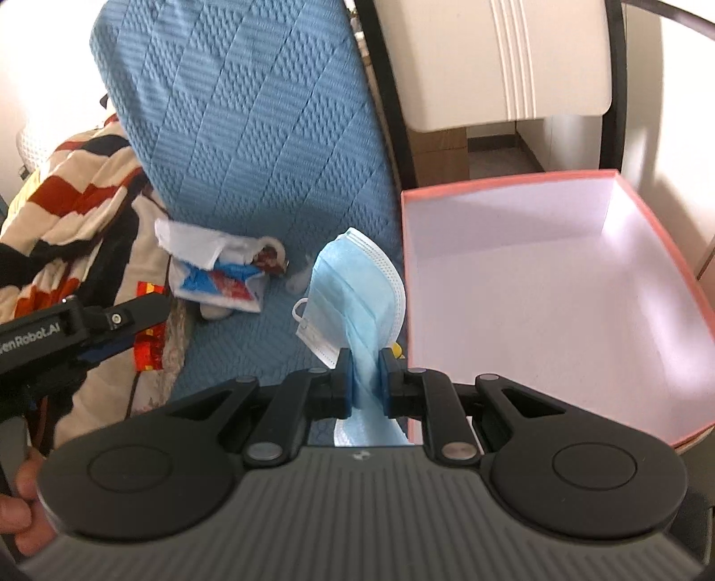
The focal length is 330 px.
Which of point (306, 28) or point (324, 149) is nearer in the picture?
point (306, 28)

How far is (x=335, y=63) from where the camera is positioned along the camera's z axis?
309 millimetres

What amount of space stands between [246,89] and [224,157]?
0.344 feet

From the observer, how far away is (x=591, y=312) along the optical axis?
1.118 ft

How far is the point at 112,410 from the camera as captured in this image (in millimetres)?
306

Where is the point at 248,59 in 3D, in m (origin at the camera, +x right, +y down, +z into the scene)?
(-0.135, -0.255, 0.312)

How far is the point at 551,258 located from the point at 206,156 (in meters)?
0.507

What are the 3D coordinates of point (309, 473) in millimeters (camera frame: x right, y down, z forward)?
(-9, 35, 50)

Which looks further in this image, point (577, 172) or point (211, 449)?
point (577, 172)

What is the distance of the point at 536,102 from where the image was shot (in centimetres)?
32.8

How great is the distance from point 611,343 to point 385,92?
0.395m

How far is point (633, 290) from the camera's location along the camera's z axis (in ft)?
1.082

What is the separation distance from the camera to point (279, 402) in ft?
0.242

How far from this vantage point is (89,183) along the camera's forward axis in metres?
0.513

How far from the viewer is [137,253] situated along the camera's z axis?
1.388ft

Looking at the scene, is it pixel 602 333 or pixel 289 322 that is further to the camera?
pixel 289 322

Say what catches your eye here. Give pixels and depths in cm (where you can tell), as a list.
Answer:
- pink box (662,233)
- blue face mask (358,286): 13.9 cm

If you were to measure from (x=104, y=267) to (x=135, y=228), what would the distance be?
89mm
